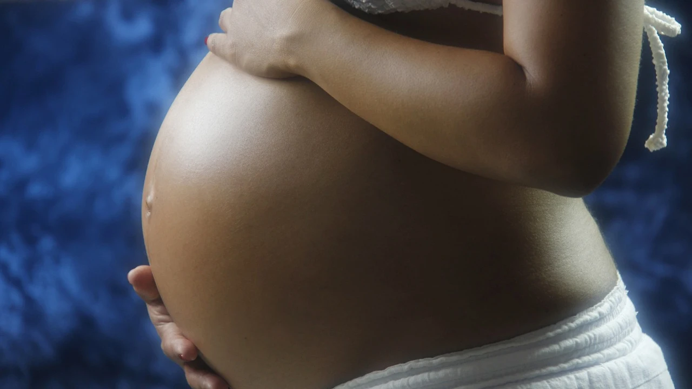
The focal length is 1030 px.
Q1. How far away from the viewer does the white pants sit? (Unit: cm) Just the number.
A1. 75.5

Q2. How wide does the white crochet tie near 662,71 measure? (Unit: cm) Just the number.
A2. 1.0

